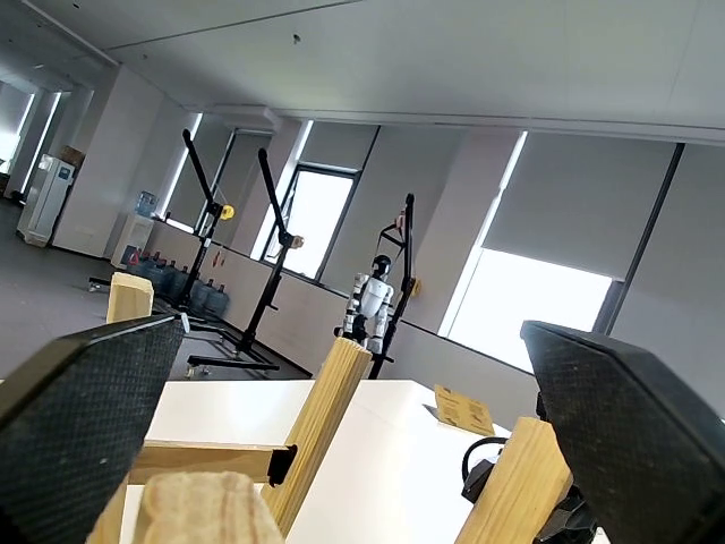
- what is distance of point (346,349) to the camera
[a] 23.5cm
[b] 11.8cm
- [a] 23.5cm
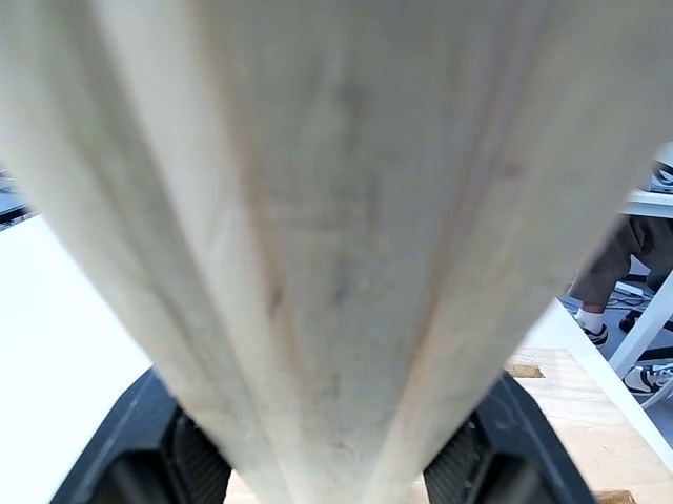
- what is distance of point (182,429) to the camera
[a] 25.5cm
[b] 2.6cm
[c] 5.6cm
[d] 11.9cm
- [c] 5.6cm
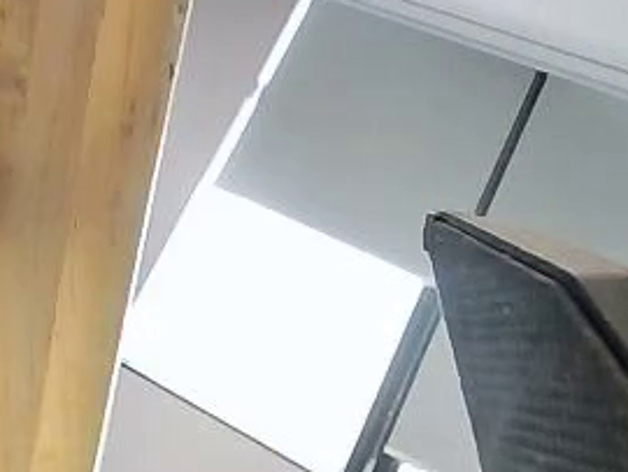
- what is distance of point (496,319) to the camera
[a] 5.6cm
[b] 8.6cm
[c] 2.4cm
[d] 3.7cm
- [b] 8.6cm
